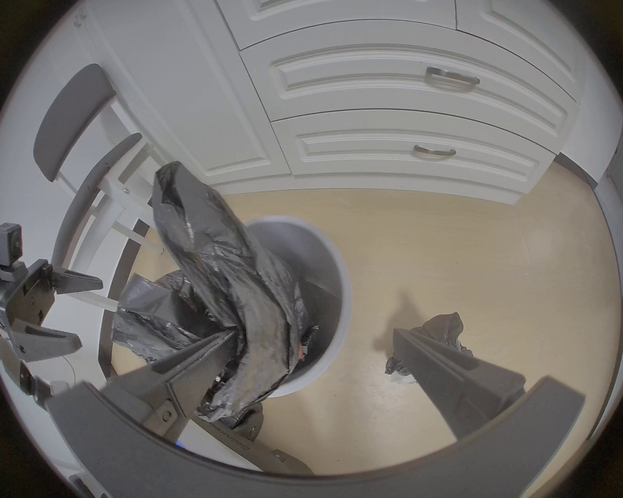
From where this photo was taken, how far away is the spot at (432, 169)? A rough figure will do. The depth is 0.37m.
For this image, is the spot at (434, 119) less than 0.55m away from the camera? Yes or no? Yes.
